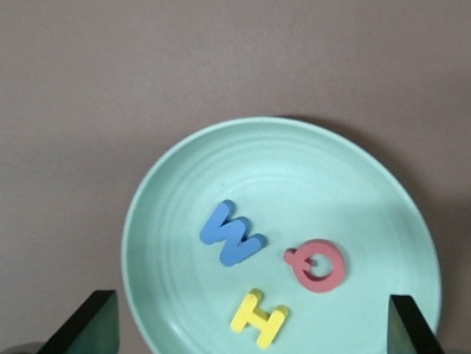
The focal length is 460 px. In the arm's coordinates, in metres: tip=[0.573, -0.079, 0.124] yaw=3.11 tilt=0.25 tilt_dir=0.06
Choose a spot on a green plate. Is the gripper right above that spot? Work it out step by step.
Green plate: at (304, 185)
Going straight down, the gripper lands at: (316, 221)
Error right in the picture ≈ -0.006 m
Error up in the picture ≈ 0.023 m
Picture right, in the arm's axes = (cos(yaw), sin(yaw)) = (cos(3.11), sin(3.11)) = (-1.000, 0.032)
Picture up, in the arm's axes = (-sin(yaw), cos(yaw)) = (-0.032, -1.000)
Move = error right × picture right + error up × picture up = -0.006 × (-1.000, 0.032) + 0.023 × (-0.032, -1.000) = (0.005, -0.023) m
Target = tip + move = (0.573, -0.079) + (0.005, -0.023) = (0.578, -0.102) m
Distance to move = √(0.005² + (-0.023)²) = 0.024 m
Lined up (within 0.02 m)? 0.024 ≥ 0.02, so no
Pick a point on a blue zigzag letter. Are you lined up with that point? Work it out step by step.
Blue zigzag letter: at (217, 230)
Going straight down, the gripper lands at: (316, 221)
Error right in the picture ≈ -0.065 m
Error up in the picture ≈ -0.009 m
Picture right, in the arm's axes = (cos(yaw), sin(yaw)) = (cos(3.11), sin(3.11)) = (-1.000, 0.032)
Picture up, in the arm's axes = (-sin(yaw), cos(yaw)) = (-0.032, -1.000)
Move = error right × picture right + error up × picture up = -0.065 × (-1.000, 0.032) + (-0.009) × (-0.032, -1.000) = (0.065, 0.007) m
Target = tip + move = (0.573, -0.079) + (0.065, 0.007) = (0.638, -0.072) m
Distance to move = √(0.065² + 0.007²) = 0.065 m
Lined up (within 0.02 m)? 0.065 ≥ 0.02, so no
